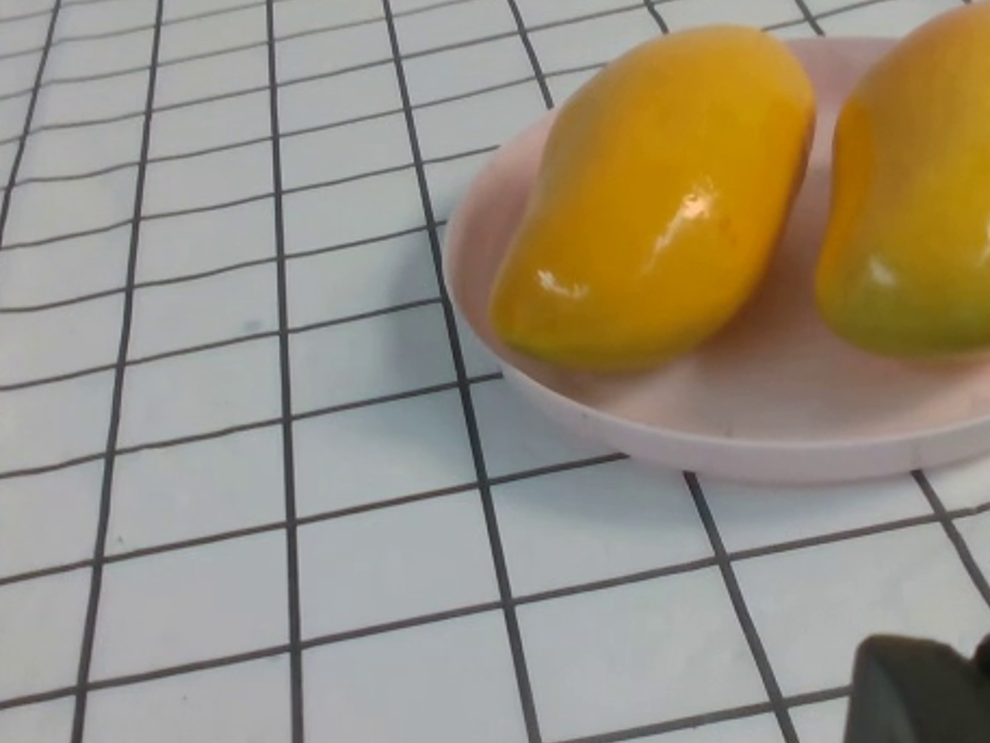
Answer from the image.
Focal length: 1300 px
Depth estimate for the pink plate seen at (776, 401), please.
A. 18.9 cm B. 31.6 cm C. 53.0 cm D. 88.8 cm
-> B. 31.6 cm
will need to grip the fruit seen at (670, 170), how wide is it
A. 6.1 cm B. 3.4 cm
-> A. 6.1 cm
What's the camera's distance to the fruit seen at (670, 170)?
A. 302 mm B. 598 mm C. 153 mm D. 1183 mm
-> A. 302 mm
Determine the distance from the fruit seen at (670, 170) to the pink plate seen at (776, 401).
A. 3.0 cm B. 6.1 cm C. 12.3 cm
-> B. 6.1 cm
